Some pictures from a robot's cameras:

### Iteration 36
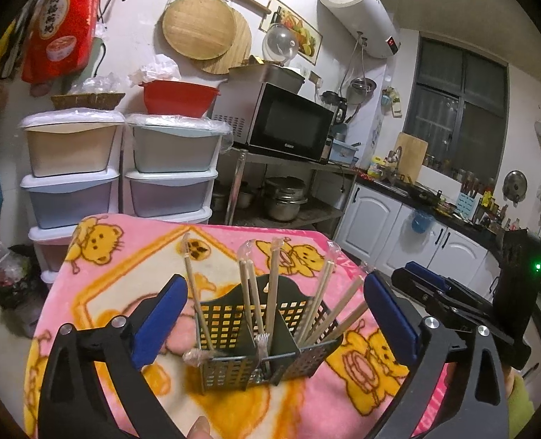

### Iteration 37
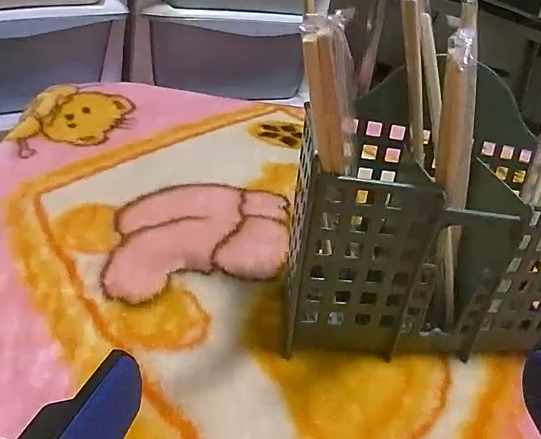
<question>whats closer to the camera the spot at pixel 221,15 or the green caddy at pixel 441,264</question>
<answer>the green caddy at pixel 441,264</answer>
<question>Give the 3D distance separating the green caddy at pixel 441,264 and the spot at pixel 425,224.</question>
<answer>4.7cm</answer>
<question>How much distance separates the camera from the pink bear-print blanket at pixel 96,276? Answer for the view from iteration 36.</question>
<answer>32.2cm</answer>
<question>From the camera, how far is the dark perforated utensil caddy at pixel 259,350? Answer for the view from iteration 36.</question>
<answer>20.2cm</answer>
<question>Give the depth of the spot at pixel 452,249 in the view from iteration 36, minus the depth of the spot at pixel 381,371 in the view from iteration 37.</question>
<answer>91.9cm</answer>
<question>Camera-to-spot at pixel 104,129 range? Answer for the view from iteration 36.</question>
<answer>43.6cm</answer>
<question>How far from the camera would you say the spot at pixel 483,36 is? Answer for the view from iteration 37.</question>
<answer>145.6cm</answer>
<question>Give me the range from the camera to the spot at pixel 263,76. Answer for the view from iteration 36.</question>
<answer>72.3cm</answer>
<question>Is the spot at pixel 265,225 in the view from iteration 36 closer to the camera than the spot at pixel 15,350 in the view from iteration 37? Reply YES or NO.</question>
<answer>NO</answer>
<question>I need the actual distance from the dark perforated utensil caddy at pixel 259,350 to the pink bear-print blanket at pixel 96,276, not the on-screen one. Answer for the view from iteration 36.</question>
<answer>35.8cm</answer>
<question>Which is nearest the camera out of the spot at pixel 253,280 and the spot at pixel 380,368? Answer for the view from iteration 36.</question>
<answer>the spot at pixel 253,280</answer>
